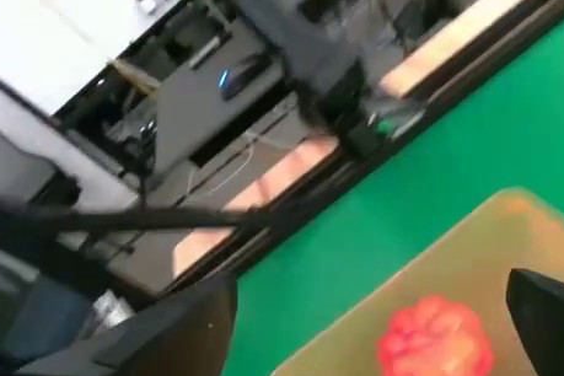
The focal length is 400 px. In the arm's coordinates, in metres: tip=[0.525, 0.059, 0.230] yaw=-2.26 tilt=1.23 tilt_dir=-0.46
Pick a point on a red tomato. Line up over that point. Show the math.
Red tomato: pixel (435, 353)
Where the gripper would land: below the picture
Offset right in the picture ≈ -0.044 m
Offset up in the picture ≈ 0.065 m
Picture right, in the arm's axes = (cos(yaw), sin(yaw)) = (cos(-2.26), sin(-2.26)) = (-0.636, -0.772)
Picture up, in the arm's axes = (-sin(yaw), cos(yaw)) = (0.772, -0.636)
Move = offset right × picture right + offset up × picture up = -0.044 × (-0.636, -0.772) + 0.065 × (0.772, -0.636) = (0.078, -0.007) m
Target = tip + move = (0.525, 0.059) + (0.078, -0.007) = (0.603, 0.052) m
Distance to move = √(0.078² + (-0.007)²) = 0.078 m
Lined up before moving (within 0.02 m)? 0.078 ≥ 0.02, so no
